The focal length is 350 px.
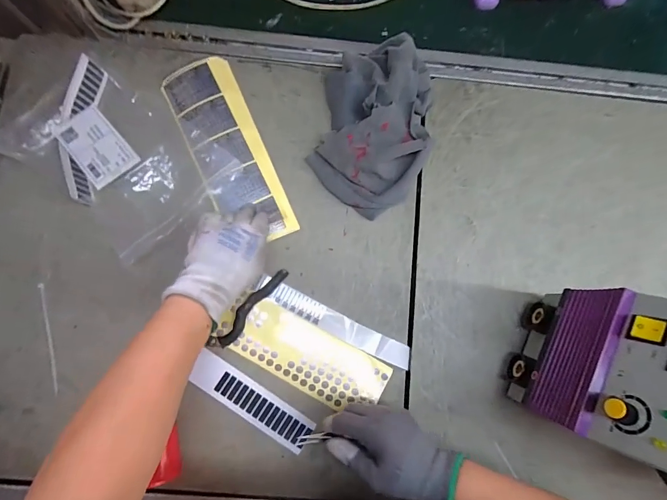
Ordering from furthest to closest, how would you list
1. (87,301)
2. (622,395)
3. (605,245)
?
(605,245)
(87,301)
(622,395)

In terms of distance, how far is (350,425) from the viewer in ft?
1.24

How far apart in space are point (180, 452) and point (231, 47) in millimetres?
569

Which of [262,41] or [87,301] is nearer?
[87,301]

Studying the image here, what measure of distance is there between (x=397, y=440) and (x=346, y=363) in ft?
0.42

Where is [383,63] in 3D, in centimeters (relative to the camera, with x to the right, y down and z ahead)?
(6.7, -25.1, 47.6)

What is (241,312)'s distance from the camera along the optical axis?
0.47 metres

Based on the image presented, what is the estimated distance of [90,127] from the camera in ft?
1.51

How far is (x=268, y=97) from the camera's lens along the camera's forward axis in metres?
0.53

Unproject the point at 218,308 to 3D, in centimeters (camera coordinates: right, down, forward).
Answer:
(-11.9, 6.0, 36.7)

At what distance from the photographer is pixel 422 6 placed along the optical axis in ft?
1.85

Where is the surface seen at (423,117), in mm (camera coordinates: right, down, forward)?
(134, -197, 526)

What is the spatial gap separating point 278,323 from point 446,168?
330mm

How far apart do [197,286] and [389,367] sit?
0.891ft

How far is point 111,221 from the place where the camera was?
1.522 ft

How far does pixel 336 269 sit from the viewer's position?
493 mm

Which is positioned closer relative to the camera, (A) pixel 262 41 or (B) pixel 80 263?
(B) pixel 80 263

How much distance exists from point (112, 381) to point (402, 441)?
27.7 centimetres

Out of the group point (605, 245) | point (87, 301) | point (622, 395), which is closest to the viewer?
point (622, 395)

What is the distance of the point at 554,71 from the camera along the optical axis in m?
0.56

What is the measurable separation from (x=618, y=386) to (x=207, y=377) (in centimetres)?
44.9

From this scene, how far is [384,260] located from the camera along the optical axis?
19.53 inches
